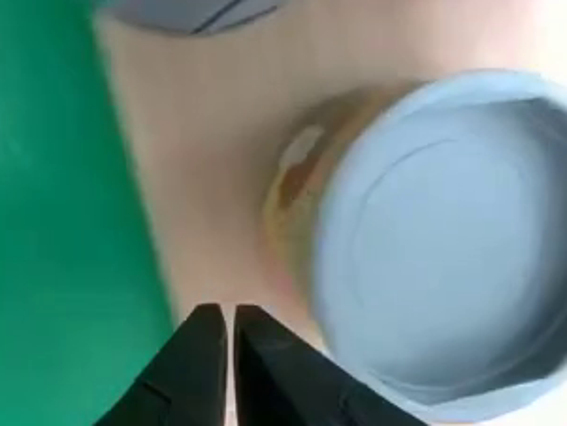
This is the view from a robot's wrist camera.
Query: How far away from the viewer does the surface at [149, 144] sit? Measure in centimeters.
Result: About 13.1cm.
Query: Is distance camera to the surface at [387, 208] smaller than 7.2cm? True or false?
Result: false
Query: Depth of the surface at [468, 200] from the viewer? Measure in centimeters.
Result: 12.8cm.
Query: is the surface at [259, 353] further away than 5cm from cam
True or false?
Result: true
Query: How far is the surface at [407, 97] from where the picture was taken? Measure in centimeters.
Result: Maybe 11.9cm.
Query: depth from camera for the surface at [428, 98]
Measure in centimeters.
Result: 11.8cm, roughly.
